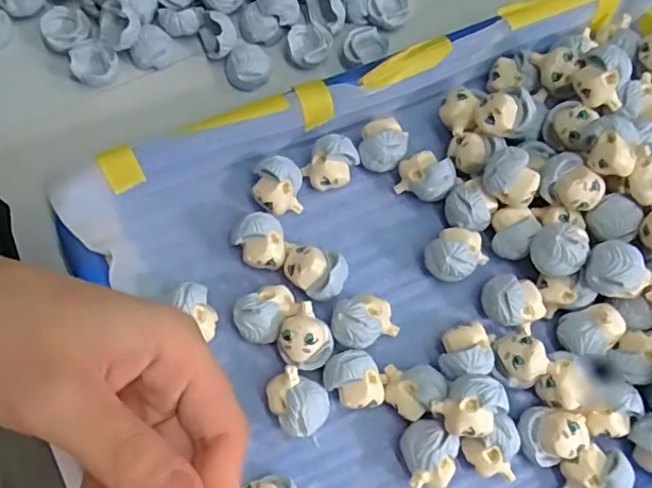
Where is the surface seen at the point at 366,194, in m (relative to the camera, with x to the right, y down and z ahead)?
(0.021, -0.025, 0.304)

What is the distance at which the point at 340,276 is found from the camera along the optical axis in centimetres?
27.2

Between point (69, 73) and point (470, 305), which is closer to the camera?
point (470, 305)

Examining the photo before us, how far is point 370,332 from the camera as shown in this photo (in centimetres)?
26.4

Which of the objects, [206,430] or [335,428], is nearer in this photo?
[206,430]

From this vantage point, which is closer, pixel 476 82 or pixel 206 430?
pixel 206 430

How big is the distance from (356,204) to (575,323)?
116 millimetres

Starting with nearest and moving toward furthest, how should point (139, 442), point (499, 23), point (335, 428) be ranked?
point (139, 442), point (335, 428), point (499, 23)

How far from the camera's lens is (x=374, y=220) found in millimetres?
299

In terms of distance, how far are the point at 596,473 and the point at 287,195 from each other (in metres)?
0.18

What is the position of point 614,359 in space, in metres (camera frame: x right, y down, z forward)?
(0.129, 0.052, 0.269)

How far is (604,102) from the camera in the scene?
0.29 metres

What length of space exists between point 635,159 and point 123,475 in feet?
0.78

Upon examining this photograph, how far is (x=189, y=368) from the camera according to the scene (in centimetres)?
19.0

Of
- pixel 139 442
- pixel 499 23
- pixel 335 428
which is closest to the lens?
pixel 139 442

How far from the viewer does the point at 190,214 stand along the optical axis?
29.3cm

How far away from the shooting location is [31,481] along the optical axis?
0.31 meters

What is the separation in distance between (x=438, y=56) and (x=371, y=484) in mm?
206

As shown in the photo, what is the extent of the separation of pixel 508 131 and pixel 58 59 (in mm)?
236

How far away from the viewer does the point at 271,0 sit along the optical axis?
31.7 cm

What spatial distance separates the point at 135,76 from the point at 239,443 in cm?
21.5

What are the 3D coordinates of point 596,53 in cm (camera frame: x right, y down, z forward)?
(12.7, -9.0, 28.2)

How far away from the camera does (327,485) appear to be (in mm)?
264
